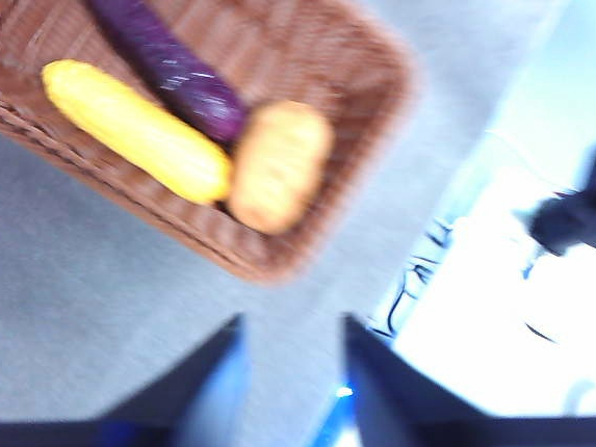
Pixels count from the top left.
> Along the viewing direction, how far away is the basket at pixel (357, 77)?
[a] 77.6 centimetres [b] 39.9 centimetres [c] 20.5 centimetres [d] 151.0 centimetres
[b]
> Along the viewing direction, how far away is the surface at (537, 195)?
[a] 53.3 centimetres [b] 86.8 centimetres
[a]
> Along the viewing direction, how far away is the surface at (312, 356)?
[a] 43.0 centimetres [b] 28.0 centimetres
[a]
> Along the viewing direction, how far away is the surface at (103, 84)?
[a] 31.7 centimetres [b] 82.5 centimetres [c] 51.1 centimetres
[a]
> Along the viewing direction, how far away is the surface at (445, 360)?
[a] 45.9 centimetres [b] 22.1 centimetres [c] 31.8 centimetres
[a]
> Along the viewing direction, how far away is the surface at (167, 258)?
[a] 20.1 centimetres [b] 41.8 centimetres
[b]
